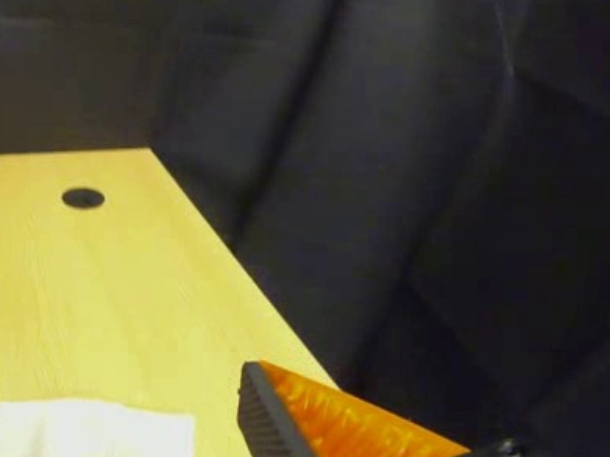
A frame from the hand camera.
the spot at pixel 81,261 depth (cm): 45.9
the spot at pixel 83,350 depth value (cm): 36.1
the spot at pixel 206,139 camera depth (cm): 76.6
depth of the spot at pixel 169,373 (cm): 37.2
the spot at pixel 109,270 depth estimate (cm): 46.1
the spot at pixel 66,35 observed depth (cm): 53.1
